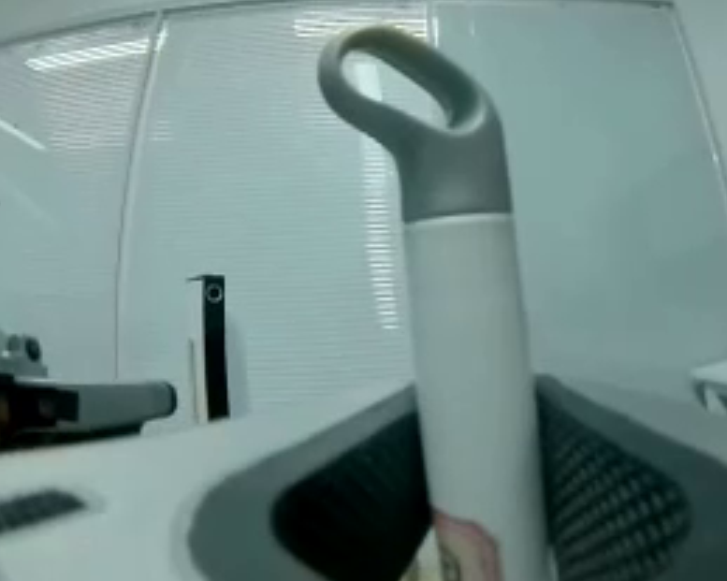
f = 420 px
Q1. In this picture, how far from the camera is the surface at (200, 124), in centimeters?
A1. 152.4 cm.

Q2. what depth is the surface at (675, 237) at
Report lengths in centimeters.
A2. 125.2 cm, roughly.

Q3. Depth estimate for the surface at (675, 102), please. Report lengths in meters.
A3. Roughly 1.249 m.

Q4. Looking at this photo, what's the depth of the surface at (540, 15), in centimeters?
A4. 135.1 cm.

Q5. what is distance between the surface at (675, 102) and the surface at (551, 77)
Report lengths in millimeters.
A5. About 542 mm.

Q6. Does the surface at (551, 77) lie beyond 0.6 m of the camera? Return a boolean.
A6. true

